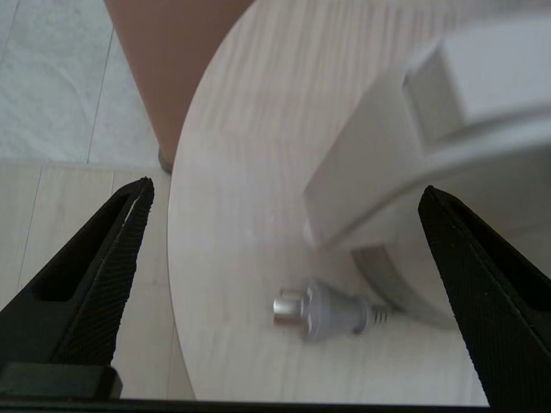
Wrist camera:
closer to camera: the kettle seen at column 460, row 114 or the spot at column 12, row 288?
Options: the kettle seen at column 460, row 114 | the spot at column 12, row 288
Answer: the kettle seen at column 460, row 114
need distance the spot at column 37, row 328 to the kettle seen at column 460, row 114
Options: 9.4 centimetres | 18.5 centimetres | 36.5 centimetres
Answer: 9.4 centimetres
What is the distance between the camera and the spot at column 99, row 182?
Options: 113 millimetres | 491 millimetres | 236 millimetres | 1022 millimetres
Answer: 1022 millimetres
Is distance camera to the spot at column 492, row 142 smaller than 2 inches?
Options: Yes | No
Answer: No
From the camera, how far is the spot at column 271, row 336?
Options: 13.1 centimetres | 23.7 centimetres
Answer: 23.7 centimetres
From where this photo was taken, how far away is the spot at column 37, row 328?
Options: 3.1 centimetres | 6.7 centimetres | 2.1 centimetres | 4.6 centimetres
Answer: 6.7 centimetres
